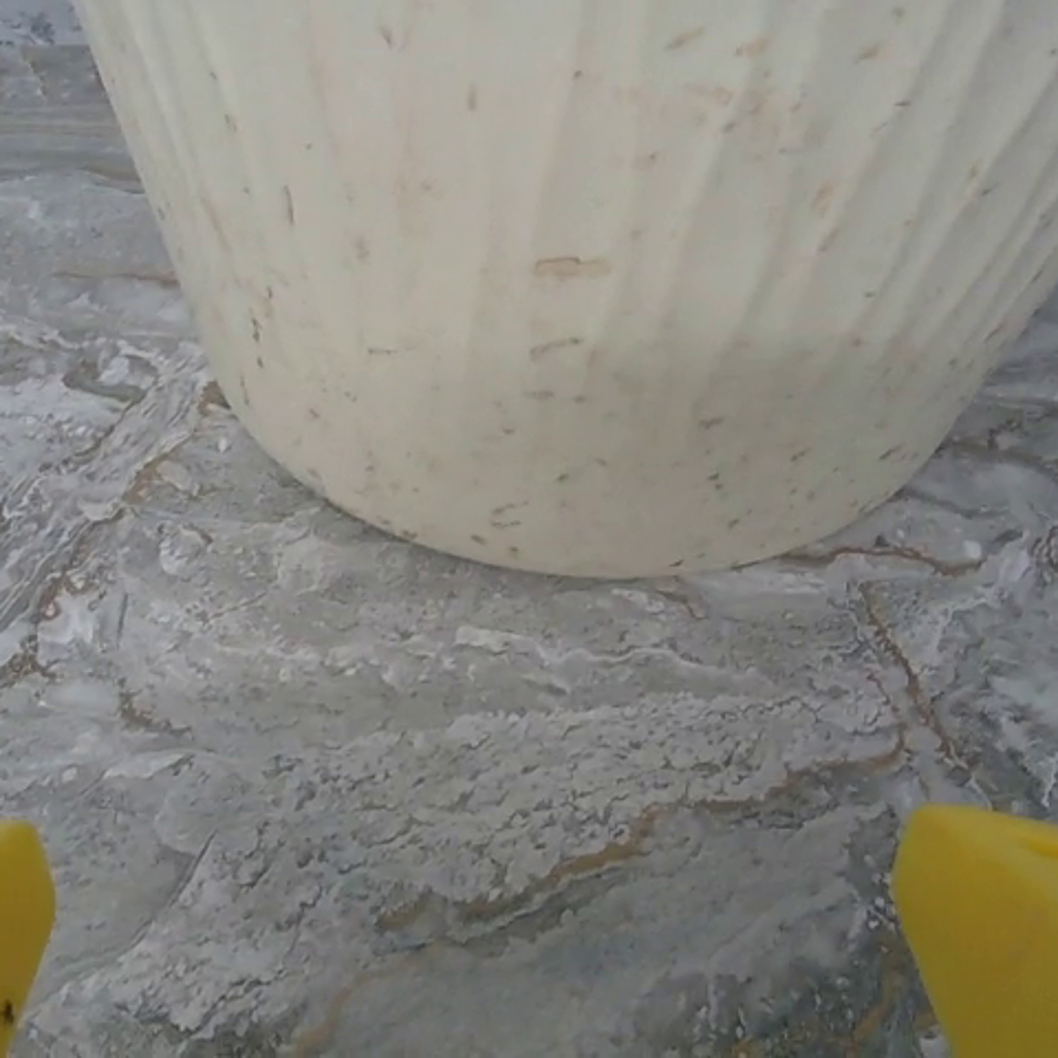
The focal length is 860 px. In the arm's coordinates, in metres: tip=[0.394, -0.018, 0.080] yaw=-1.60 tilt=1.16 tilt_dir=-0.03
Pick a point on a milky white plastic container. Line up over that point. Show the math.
Milky white plastic container: at (605, 287)
Going straight down, the gripper lands at: (468, 997)
Offset right in the picture: about 0.019 m
Offset up in the picture: about 0.072 m
Picture right, in the arm's axes = (cos(yaw), sin(yaw)) = (cos(-1.60), sin(-1.60)) = (-0.029, -1.000)
Picture up, in the arm's axes = (-sin(yaw), cos(yaw)) = (1.000, -0.029)
Move = offset right * picture right + offset up * picture up = 0.019 * (-0.029, -1.000) + 0.072 * (1.000, -0.029) = (0.071, -0.021) m
Goal = tip + move = (0.394, -0.018) + (0.071, -0.021) = (0.465, -0.039) m
Length of the move = sqrt(0.071^2 + (-0.021)^2) = 0.074 m
Lined up to begin with (within 0.02 m)? 0.074 >= 0.02, so no
